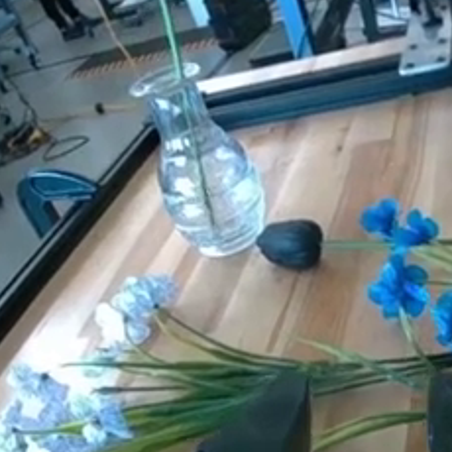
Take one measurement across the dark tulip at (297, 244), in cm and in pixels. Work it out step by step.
Real span ≈ 4.4 cm
Endpoints: (258, 244), (321, 244)
Span in pixels = 321 - 258 = 63 px
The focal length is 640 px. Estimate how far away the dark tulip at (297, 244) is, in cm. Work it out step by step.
Distance = focal length × real span / span in pixels = 640 × 4.4 / 63 = 44.7 cm
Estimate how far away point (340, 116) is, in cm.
63.8
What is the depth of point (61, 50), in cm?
513.0
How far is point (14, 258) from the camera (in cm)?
275.5
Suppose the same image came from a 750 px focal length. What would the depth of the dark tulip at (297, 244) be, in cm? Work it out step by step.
Distance = focal length × real span / span in pixels = 750 × 4.4 / 63 = 52.4 cm
